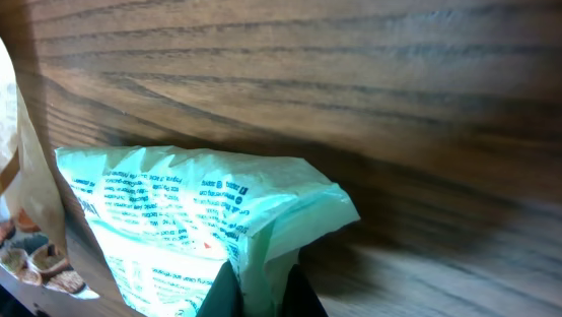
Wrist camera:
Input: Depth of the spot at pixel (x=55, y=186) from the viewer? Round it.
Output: 20 centimetres.
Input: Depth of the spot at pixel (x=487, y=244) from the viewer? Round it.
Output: 8 centimetres.
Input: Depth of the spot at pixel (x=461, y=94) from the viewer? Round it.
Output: 6 centimetres.
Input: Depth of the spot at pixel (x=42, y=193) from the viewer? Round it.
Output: 19 centimetres.
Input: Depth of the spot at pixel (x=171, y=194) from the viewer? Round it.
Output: 10 centimetres.
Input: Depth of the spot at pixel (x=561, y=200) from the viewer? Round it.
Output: 6 centimetres.
